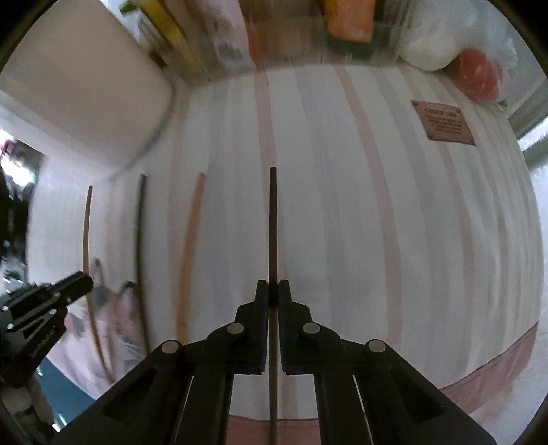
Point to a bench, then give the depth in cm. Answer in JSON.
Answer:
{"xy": [343, 205], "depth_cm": 17.5}

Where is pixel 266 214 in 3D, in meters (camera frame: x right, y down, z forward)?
(-0.010, -0.016, 0.180)

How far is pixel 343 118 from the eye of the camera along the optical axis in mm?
185

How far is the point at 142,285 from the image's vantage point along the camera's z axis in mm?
185

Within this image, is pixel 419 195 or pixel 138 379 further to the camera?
pixel 419 195

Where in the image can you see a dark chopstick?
(273, 226)

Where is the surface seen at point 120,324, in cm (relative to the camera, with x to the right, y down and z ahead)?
(-19.0, 11.1, 18.1)

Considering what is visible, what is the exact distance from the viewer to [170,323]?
0.177 meters

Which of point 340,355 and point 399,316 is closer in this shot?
point 340,355

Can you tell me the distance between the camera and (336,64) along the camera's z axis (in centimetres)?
19.7

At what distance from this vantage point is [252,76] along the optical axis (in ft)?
0.667

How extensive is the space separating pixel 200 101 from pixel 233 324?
248 mm

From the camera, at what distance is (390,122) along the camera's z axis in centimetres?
18.1

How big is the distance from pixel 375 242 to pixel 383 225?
18 millimetres

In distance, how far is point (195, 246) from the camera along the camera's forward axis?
7.27 inches

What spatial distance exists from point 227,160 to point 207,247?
0.086m

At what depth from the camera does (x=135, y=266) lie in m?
0.189

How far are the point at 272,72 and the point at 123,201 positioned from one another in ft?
0.792

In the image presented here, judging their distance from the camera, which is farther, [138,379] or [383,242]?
[383,242]
